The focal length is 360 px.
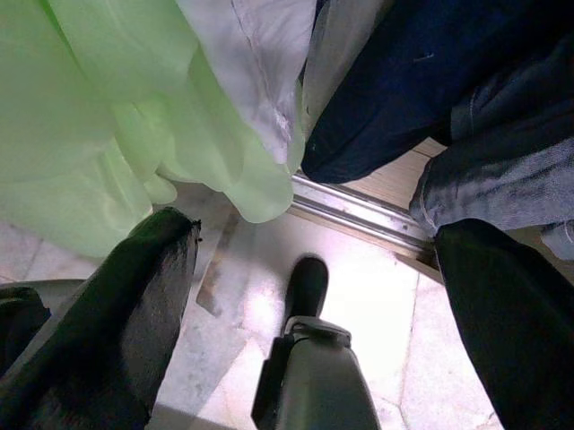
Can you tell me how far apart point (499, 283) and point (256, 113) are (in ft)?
0.507

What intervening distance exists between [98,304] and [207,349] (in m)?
0.679

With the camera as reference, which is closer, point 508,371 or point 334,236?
point 508,371

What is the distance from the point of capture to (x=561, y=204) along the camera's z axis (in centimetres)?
18.4

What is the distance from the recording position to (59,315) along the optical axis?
5.9cm

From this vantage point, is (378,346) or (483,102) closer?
(483,102)

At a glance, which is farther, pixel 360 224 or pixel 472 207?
pixel 360 224

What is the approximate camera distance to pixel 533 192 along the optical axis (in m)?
0.189

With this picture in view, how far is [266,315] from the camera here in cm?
68.5

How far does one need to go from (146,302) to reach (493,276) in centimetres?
6.9

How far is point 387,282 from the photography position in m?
0.695

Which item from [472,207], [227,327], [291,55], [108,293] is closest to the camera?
[108,293]

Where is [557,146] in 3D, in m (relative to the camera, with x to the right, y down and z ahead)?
(0.128, -0.033, 0.171)

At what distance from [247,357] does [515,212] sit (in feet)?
1.923

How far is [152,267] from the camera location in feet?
0.229

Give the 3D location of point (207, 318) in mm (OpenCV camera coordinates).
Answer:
(-145, 190, 681)

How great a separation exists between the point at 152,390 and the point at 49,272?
0.741 m

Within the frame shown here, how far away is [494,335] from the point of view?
7.6 centimetres

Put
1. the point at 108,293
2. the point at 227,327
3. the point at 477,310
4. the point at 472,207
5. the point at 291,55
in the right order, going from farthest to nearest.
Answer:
the point at 227,327 > the point at 472,207 > the point at 291,55 > the point at 477,310 > the point at 108,293

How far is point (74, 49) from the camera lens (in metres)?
0.145

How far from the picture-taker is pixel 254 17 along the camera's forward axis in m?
0.149

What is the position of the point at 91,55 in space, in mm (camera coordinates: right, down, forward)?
(-79, -65, 148)

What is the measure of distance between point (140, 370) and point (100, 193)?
0.204 meters
